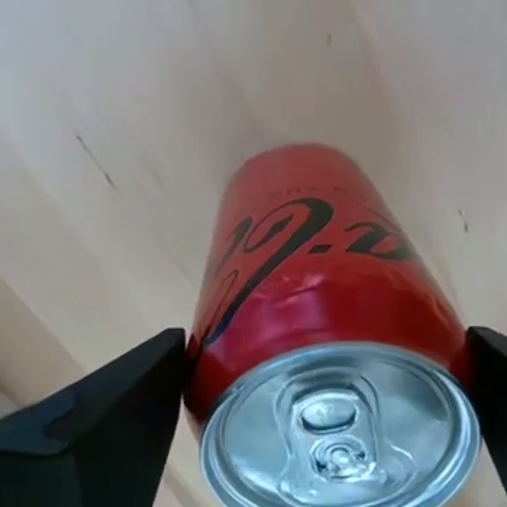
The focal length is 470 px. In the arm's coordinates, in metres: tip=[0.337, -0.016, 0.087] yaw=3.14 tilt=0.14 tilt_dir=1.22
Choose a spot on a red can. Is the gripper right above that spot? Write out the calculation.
Red can: pixel (319, 312)
Where the gripper would land: (315, 346)
Offset right in the picture ≈ -0.001 m
Offset up in the picture ≈ 0.021 m
Picture right, in the arm's axes = (cos(yaw), sin(yaw)) = (cos(3.14), sin(3.14)) = (-1.000, 0.002)
Picture up, in the arm's axes = (-sin(yaw), cos(yaw)) = (-0.002, -1.000)
Move = offset right × picture right + offset up × picture up = -0.001 × (-1.000, 0.002) + 0.021 × (-0.002, -1.000) = (0.001, -0.021) m
New position = tip + move = (0.337, -0.016) + (0.001, -0.021) = (0.338, -0.037) m
Length of the move = √(0.001² + (-0.021)²) = 0.021 m
Lined up (within 0.02 m)? 0.021 ≥ 0.02, so no
